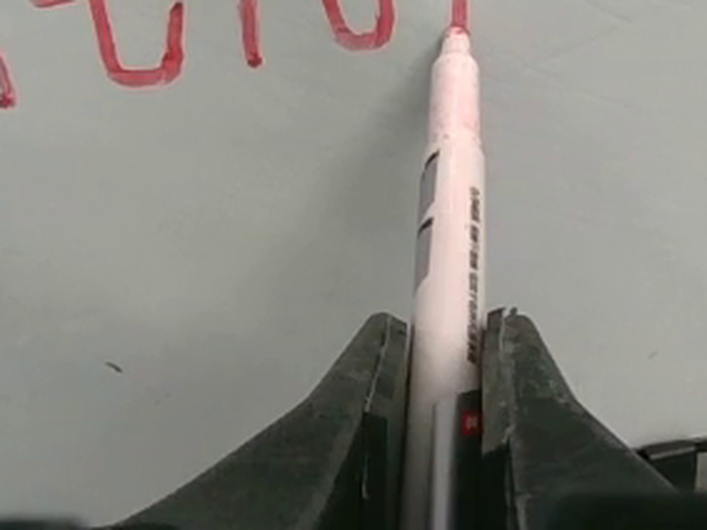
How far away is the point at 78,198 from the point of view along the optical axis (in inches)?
8.09

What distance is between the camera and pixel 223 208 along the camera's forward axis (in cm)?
21.0

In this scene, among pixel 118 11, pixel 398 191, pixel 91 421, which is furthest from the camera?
pixel 91 421

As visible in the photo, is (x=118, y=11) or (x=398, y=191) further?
(x=398, y=191)

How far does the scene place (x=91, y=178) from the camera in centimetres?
20.3

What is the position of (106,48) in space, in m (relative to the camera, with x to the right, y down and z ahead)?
(-0.040, -0.036, 0.185)

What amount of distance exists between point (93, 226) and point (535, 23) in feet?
0.29

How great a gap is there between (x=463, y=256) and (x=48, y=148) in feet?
0.28

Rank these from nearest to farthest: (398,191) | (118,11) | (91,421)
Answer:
(118,11)
(398,191)
(91,421)

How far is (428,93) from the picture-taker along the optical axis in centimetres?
18.0

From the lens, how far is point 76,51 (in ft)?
0.61

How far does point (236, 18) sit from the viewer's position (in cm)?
18.3

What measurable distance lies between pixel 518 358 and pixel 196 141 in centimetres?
9.5

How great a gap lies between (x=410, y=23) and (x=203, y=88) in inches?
1.48

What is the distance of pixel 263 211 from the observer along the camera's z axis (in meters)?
0.21

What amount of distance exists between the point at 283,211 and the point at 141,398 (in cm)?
5.9

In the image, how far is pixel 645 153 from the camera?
209 mm

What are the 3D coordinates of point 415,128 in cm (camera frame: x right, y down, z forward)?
(1.2, -2.5, 20.1)

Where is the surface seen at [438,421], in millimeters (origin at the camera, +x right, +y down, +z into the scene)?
(10, 18, 127)

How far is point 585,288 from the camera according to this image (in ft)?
0.77

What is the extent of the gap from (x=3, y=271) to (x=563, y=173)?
0.11 metres

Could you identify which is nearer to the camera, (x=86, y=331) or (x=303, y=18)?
(x=303, y=18)
